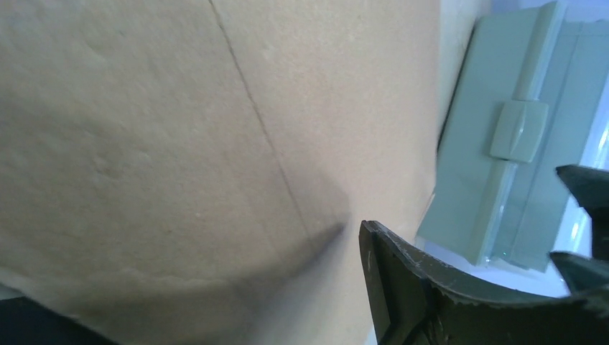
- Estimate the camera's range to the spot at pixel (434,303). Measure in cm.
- 7.7 centimeters
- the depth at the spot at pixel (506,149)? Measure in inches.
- 17.8 inches
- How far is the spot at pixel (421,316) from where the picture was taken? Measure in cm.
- 8.4 centimeters
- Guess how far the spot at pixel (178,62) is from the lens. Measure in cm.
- 6.7 centimeters
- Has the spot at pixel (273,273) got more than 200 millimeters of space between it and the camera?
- no
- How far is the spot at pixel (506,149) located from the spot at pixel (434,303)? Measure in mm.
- 464 millimeters
